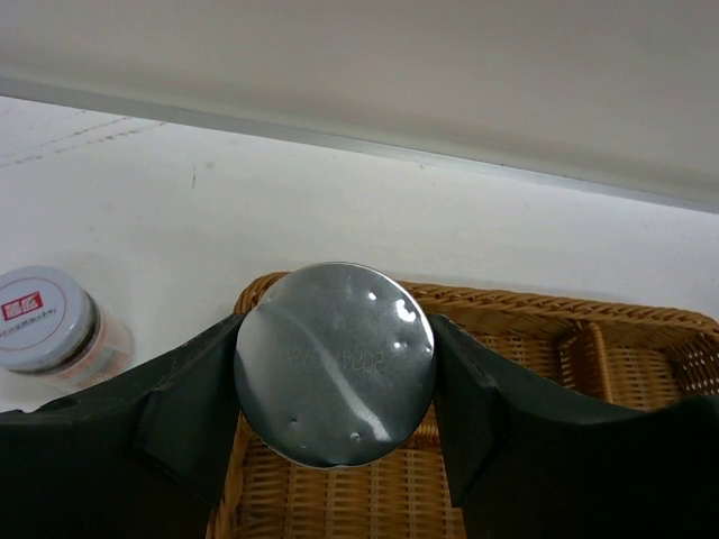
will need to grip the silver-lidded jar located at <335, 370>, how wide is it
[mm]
Somewhere near 55 millimeters.
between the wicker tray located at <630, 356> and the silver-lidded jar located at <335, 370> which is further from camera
The more distant is the wicker tray.
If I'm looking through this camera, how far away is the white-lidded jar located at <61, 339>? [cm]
The white-lidded jar located at <61, 339> sits about 24.8 centimeters away.
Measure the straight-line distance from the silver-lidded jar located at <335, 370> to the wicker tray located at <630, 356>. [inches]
Looks like 14.6 inches.
